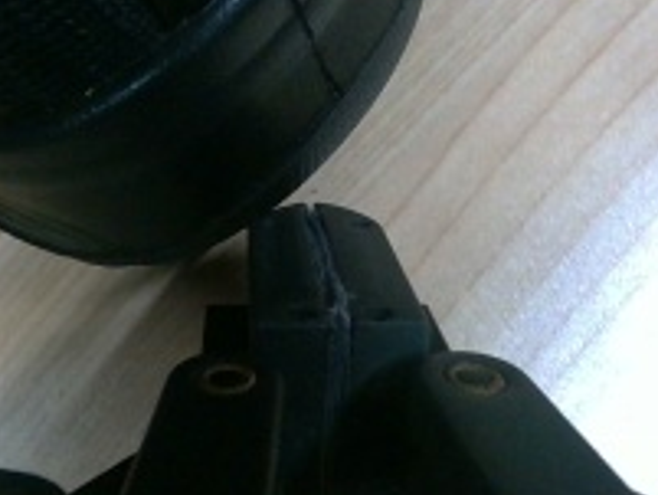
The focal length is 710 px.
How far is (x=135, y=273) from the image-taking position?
4.88 inches

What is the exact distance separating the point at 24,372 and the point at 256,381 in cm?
6.8

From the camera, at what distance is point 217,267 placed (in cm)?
12.3

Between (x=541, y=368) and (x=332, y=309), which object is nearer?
(x=332, y=309)

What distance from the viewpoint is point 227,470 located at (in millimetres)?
61

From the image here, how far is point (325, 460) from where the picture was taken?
8.2 centimetres

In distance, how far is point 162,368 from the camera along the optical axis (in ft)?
0.396

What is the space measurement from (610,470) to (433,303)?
0.059m

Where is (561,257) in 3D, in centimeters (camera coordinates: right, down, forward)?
(3.7, 0.2, 12.1)

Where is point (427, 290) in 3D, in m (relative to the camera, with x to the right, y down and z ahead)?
(0.016, 0.007, 0.121)

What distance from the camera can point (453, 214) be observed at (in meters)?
0.123

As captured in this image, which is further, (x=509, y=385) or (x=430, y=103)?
(x=430, y=103)

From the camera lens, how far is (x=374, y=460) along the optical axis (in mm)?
84

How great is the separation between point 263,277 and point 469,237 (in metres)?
0.049

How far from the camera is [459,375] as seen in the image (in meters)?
0.077

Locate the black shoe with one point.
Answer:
[90, 31]

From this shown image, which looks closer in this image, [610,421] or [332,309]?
[332,309]
